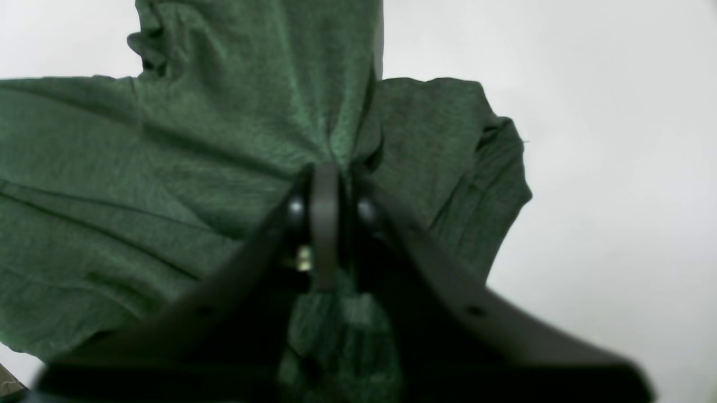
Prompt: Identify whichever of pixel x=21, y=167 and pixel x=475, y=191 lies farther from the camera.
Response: pixel x=21, y=167

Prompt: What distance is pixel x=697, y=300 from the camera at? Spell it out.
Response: one hundred thirty-eight millimetres

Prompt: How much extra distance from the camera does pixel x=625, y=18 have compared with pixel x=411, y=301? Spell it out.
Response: seventy-seven millimetres

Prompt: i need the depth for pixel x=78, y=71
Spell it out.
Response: one hundred ninety-eight millimetres

